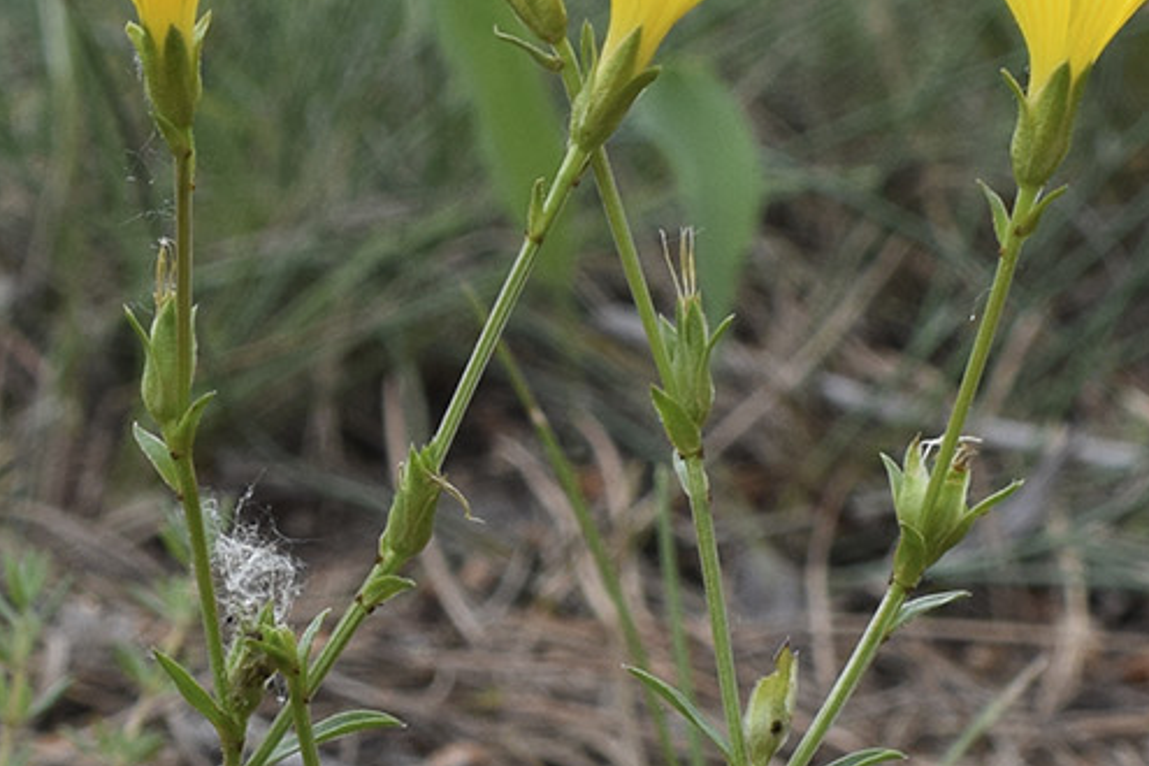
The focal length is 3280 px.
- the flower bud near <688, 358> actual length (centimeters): 1.6
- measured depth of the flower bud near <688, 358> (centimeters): 24.1
